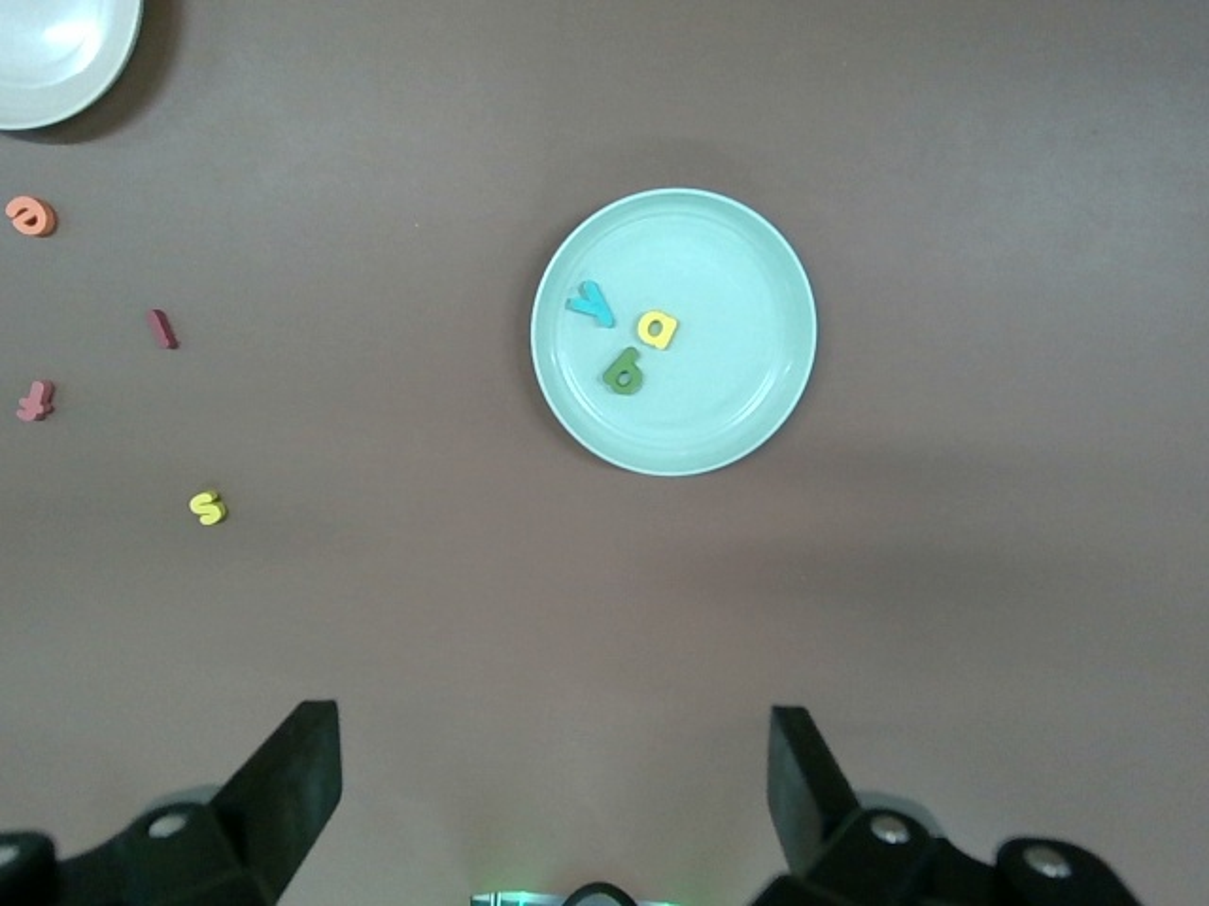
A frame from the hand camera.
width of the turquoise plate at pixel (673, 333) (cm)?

19.6 centimetres

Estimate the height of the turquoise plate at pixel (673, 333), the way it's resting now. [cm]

2.2 centimetres

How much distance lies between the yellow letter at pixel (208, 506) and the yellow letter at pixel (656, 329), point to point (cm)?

36.6 centimetres

